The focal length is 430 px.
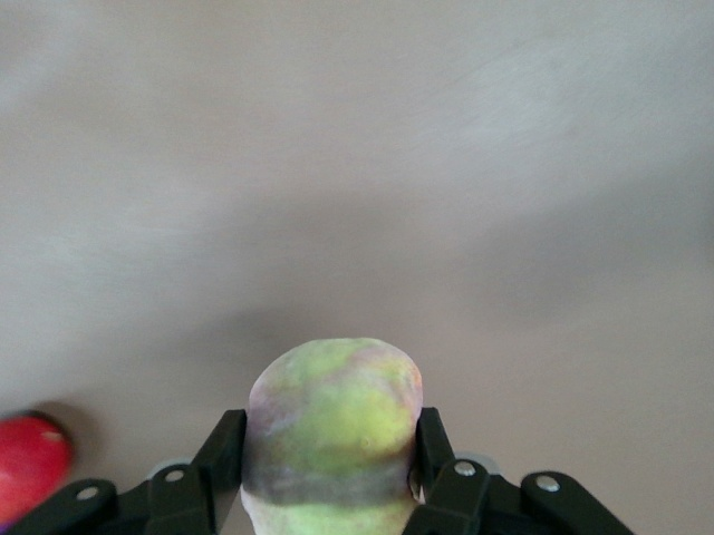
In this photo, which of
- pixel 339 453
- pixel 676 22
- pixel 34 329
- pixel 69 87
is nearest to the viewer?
pixel 339 453

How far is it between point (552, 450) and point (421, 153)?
0.855ft

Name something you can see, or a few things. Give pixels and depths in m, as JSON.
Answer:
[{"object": "lumpy yellow-pink fruit", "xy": [335, 418], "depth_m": 0.130}]

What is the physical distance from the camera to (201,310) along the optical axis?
34.2 centimetres

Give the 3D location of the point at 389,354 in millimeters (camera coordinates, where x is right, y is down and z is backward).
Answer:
(11, 30, -151)

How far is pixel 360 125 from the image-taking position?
0.998 feet

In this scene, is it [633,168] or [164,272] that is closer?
[633,168]

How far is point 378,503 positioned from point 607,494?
0.326 meters

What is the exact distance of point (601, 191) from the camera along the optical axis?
0.993ft

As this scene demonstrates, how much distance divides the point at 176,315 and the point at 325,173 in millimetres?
165

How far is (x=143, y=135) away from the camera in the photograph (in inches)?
12.43

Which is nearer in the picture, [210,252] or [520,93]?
[520,93]

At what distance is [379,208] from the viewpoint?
31.6 centimetres

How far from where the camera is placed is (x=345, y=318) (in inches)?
13.21

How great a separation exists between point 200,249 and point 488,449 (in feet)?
0.924

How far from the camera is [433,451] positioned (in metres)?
0.124

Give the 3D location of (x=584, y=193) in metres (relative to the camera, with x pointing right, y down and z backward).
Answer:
(0.159, -0.054, -0.304)

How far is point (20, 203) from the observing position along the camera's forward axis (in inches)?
13.12
